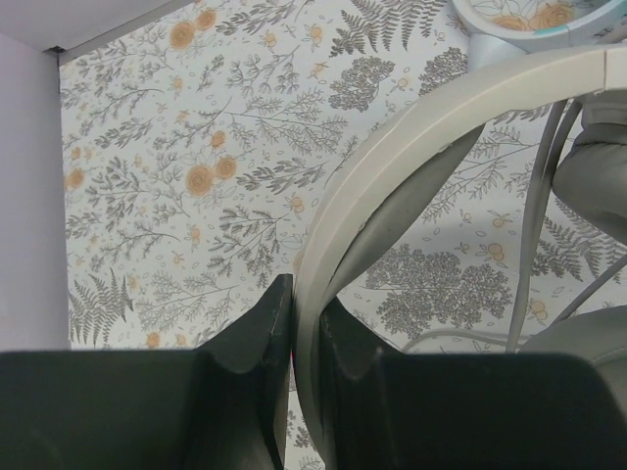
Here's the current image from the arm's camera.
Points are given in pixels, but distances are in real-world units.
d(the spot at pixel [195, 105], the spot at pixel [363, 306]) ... 32.7 centimetres.
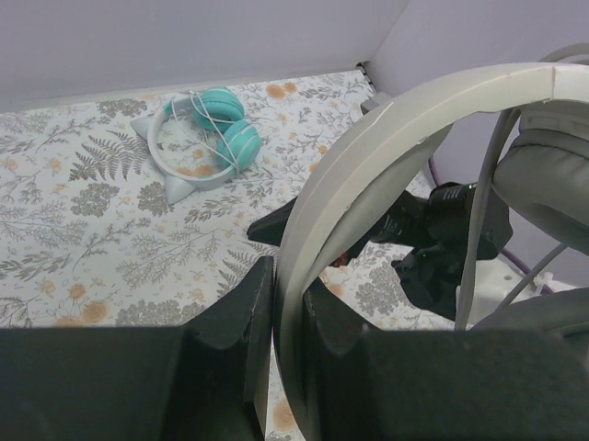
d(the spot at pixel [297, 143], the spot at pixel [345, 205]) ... 64.4 centimetres.
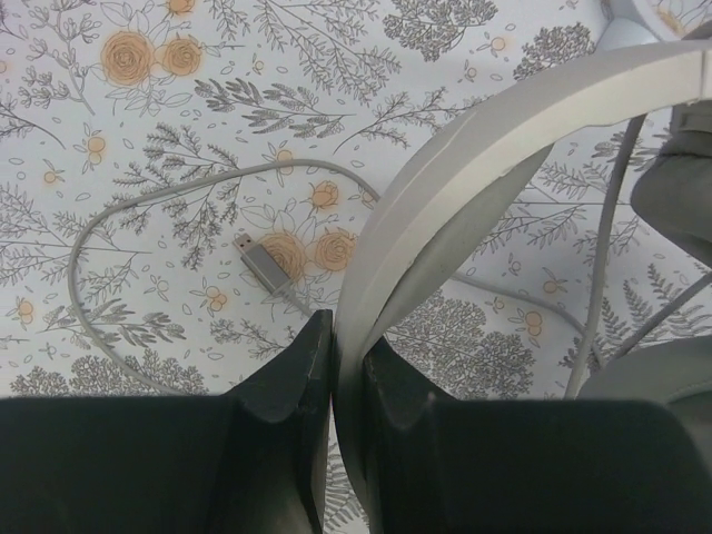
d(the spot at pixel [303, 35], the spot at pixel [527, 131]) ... 26.1 centimetres.
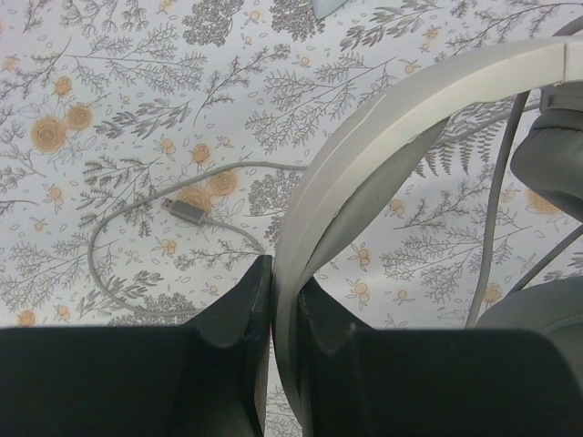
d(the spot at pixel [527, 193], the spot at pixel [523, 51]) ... 33.1 centimetres.
